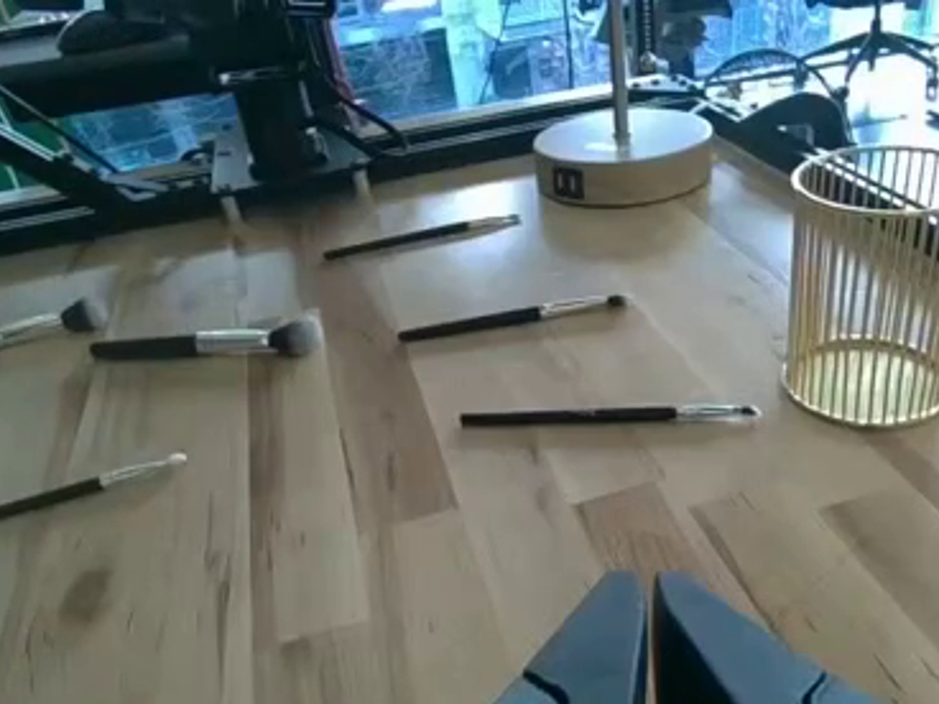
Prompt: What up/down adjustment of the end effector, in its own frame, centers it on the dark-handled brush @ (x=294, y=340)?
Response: 4.3 centimeters down

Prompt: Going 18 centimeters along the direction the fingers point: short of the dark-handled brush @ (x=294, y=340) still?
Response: Yes

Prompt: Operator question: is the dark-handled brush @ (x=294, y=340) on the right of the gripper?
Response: No

